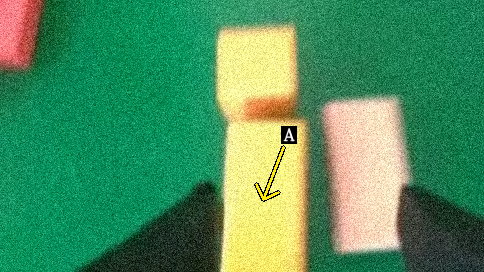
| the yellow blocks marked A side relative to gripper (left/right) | Left |
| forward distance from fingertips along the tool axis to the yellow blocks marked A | 5.7 centimetres |
